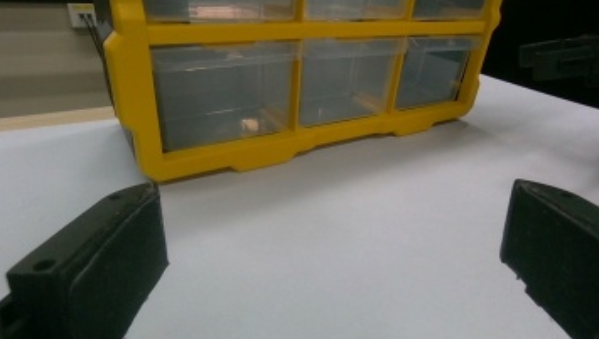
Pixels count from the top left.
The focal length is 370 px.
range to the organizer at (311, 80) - 33.4 cm
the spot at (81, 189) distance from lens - 28.0 cm
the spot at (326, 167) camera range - 33.9 cm
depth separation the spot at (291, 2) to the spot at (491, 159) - 9.6 cm
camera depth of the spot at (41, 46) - 128.1 cm
